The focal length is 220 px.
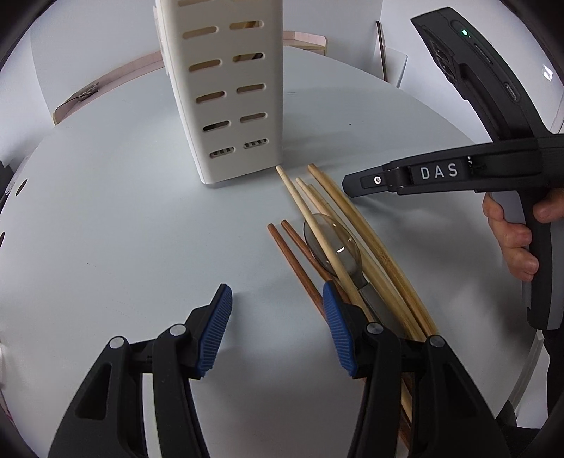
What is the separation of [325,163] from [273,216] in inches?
3.20

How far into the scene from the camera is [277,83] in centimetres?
12.4

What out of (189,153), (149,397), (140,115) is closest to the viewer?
(149,397)

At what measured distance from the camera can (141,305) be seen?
4.66 inches

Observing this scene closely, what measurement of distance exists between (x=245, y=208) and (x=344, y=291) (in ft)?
0.31

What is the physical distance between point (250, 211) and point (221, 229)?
0.03 meters

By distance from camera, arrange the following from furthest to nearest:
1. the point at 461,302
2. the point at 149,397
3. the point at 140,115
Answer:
the point at 140,115
the point at 461,302
the point at 149,397

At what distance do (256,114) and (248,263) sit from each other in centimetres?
10.5

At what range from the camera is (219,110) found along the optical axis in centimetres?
12.3

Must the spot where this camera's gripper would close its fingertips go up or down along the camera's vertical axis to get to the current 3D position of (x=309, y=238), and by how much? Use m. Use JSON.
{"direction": "up", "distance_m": 0.034}

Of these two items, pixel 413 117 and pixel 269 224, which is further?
pixel 413 117

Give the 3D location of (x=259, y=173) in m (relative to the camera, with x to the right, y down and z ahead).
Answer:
(-0.019, -0.056, 0.187)

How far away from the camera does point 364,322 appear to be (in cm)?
8.2

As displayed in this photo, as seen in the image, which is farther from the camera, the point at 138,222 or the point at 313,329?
the point at 138,222

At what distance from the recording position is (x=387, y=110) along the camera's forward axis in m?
0.30

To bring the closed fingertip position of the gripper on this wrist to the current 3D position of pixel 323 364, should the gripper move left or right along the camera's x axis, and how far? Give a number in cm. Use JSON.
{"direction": "right", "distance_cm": 2.4}

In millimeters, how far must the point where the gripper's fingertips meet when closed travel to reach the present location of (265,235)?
43

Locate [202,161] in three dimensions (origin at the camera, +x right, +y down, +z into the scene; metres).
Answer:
(-0.059, -0.057, 0.151)

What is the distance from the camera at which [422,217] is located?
165mm

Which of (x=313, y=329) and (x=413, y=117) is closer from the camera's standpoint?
(x=313, y=329)

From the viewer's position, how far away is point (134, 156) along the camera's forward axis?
0.21m

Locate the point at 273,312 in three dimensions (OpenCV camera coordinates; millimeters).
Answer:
(-4, 44, 122)

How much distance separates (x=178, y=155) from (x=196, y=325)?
0.623ft

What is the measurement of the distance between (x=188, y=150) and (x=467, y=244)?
0.992 feet

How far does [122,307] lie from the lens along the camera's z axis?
0.380ft

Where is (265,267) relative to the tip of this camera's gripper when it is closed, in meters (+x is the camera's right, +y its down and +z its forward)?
(-0.009, -0.015, 0.007)

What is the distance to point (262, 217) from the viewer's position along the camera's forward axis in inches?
6.29
